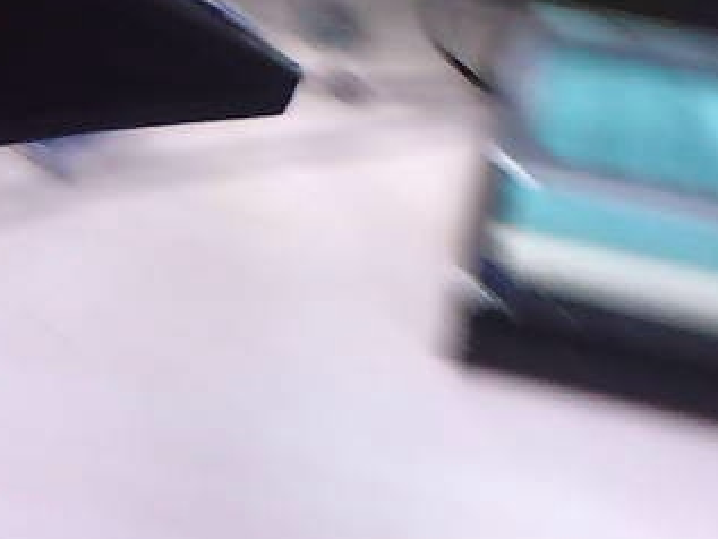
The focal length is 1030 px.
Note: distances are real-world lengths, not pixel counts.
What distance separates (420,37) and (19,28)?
0.604 m

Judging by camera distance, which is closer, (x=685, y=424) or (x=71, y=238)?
(x=685, y=424)

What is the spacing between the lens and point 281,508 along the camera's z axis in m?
0.544

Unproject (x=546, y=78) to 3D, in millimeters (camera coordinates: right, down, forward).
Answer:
(115, -117, 619)

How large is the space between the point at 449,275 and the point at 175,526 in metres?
0.224

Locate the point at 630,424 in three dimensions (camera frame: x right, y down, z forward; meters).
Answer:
(0.155, 0.089, 0.582)

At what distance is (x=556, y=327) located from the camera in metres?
0.569

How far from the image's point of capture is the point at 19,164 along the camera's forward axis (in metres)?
0.698

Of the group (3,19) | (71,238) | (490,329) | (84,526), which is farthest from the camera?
(71,238)

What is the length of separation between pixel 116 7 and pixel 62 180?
0.505 meters

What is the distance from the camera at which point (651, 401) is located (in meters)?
0.583

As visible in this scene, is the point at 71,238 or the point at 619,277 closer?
the point at 619,277

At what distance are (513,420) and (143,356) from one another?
0.212m

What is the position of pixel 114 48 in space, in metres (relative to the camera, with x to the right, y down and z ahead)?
(-0.049, -0.044, 0.210)

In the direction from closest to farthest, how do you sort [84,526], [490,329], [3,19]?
[3,19] → [84,526] → [490,329]

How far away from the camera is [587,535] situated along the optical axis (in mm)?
537

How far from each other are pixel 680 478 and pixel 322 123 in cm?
34.8

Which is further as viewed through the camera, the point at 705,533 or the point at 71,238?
the point at 71,238

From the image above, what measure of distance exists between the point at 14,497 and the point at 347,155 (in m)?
0.304

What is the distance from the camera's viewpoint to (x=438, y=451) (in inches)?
22.30

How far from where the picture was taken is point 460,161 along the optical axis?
0.717m

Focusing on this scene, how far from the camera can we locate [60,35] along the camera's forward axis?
0.673ft

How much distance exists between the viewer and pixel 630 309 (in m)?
0.569
